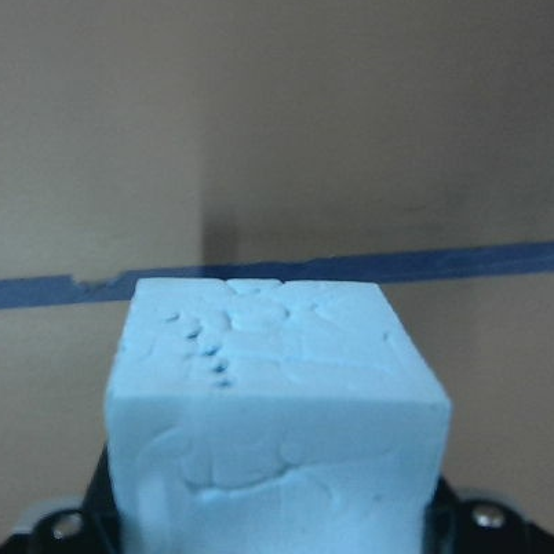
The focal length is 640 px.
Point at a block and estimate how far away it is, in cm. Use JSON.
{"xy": [277, 412], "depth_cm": 10.8}
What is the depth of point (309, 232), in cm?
19.7
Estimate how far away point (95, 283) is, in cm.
20.3
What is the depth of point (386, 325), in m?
0.134
